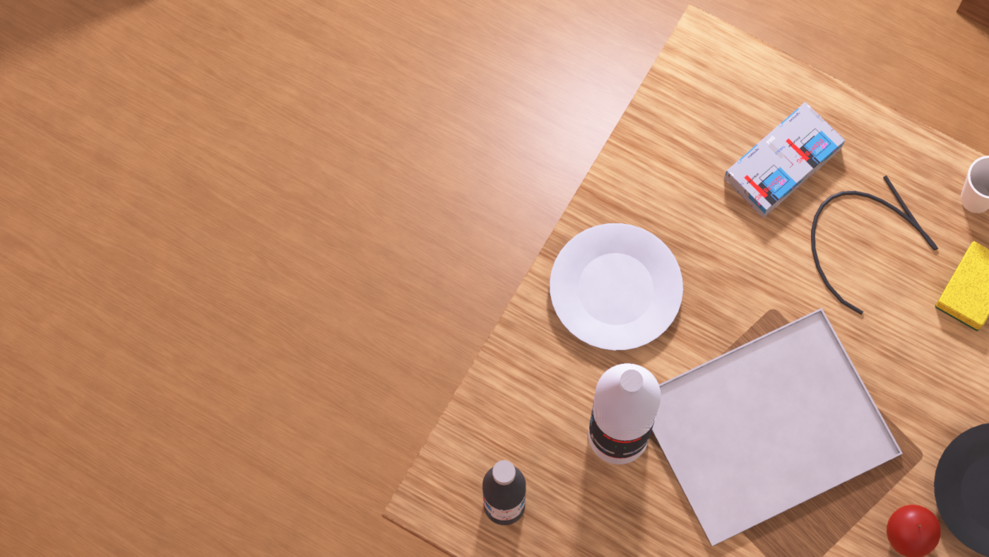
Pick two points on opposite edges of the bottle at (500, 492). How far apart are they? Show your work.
Real size ≈ 5.8 cm
Opposite edges: (482, 492), (525, 492)
Size in the image = 525 − 482 = 43 px
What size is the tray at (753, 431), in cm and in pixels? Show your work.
Real size ≈ 31.0 cm
Opposite edges: (673, 471), (861, 380)
Size in the image = √((861 − 673)² + (471 − 380)²) = 209 px
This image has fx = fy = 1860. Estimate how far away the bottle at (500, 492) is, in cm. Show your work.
Distance = focal length × real size / size in the image = 1860 × 5.8 / 43 = 250.9 cm
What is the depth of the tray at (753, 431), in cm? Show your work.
Distance = focal length × real size / size in the image = 1860 × 31.0 / 209 = 275.9 cm
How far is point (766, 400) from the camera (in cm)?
272.2
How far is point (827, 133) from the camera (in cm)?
281.4
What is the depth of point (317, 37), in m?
3.951
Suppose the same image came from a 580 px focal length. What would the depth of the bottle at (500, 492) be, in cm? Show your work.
Distance = focal length × real size / size in the image = 580 × 5.8 / 43 = 78.2 cm
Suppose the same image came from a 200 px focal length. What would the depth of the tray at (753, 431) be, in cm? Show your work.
Distance = focal length × real size / size in the image = 200 × 31.0 / 209 = 29.7 cm
